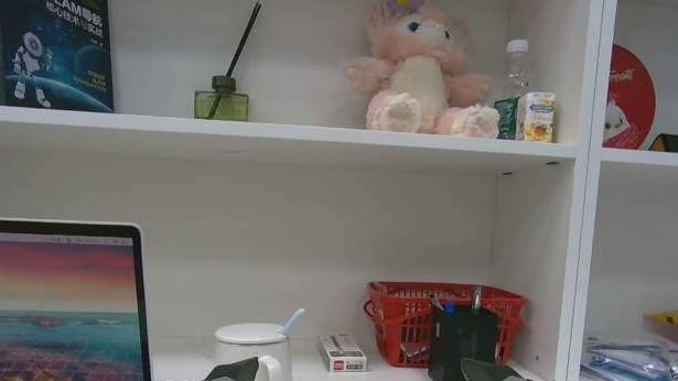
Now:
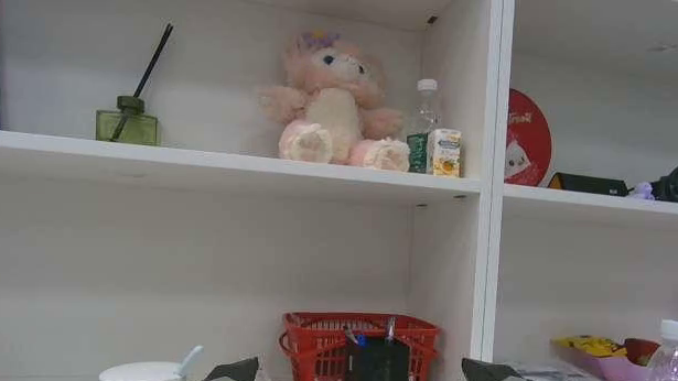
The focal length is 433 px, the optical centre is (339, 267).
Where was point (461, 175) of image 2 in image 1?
[554, 140]
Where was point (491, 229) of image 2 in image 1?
[586, 196]
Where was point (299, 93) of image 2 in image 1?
[384, 62]
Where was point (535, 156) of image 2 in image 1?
[635, 117]
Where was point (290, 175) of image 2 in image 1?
[380, 146]
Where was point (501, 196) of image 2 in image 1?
[598, 161]
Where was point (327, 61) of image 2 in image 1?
[412, 28]
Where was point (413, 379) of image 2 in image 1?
[499, 348]
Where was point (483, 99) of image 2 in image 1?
[582, 58]
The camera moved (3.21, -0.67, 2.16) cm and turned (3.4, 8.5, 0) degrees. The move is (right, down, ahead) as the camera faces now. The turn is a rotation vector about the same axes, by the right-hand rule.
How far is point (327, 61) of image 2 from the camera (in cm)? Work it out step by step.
Same point in image 1: (412, 28)
Lens distortion: small
Without the rotation = (412, 28) rotated by (-3.4, -8.5, 0) degrees = (346, 63)
Disparity in x = 346 - 327 = 19 px
Pixels from centre = 346 - 339 = 7 px
Depth = (focal length × move right - pixels from centre × move ahead) / disparity = (433 × 3.21 - 7 × 2.16) / 19 = (1389.93 - 15.12) / 19 = 1374.81 / 19 = 72.4 cm
